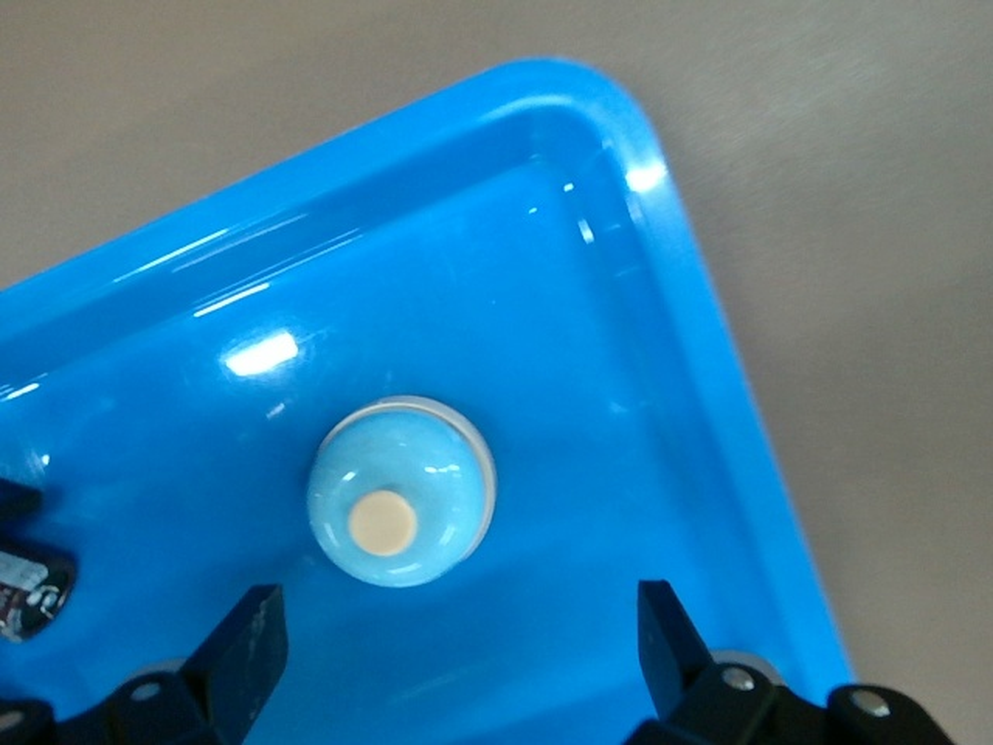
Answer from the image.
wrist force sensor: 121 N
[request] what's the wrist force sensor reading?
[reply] The wrist force sensor reads 121 N.
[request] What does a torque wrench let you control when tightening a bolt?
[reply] The tightening torque applied
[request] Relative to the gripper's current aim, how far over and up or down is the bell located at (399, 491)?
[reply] left: 2.0 centimeters, then up: 2.2 centimeters
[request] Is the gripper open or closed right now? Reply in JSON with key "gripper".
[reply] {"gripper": "open"}
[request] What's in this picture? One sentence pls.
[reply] A light-blue, dome-shaped object with a cream round top sits in a glossy blue tray on a grey-brown surface, with black gripper fingers at the bottom and part of a dark object at the left edge.
